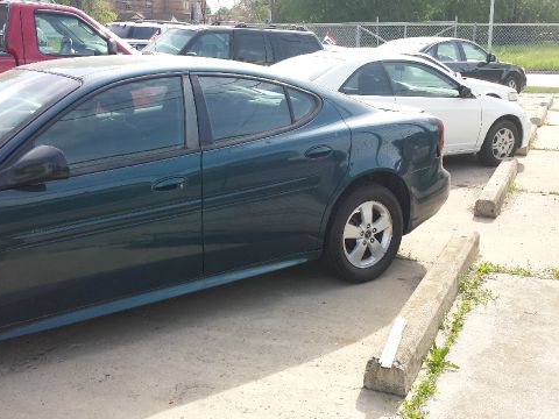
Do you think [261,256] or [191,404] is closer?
[191,404]

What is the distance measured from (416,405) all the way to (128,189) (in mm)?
1879

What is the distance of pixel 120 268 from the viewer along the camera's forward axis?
4.01 metres

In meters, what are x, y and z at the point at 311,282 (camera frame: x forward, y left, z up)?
(5.24, -0.23, -0.53)

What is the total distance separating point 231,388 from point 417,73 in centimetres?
583

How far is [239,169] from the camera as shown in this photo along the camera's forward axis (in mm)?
4383

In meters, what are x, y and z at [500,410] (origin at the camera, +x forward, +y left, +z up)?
(3.56, -1.08, -0.99)

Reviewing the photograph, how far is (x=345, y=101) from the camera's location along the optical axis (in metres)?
5.11

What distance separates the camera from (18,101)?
13.5 ft

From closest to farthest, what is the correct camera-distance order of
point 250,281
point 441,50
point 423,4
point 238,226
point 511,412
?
point 511,412
point 238,226
point 250,281
point 441,50
point 423,4

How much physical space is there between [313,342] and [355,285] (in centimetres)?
99

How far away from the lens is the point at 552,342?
4271 millimetres

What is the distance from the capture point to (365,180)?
5.09 metres

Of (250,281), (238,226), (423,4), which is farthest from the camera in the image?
(423,4)

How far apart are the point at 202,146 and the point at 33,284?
1.24 meters

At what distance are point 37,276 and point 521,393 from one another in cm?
255

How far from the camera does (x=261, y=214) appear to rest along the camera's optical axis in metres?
4.54

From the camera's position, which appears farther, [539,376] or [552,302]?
[552,302]

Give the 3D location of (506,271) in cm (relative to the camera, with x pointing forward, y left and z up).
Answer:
(543, -170, -47)

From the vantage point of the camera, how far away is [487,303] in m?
4.82

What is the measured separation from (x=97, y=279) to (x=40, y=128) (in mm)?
862

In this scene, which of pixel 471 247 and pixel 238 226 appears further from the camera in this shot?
pixel 471 247

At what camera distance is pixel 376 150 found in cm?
505
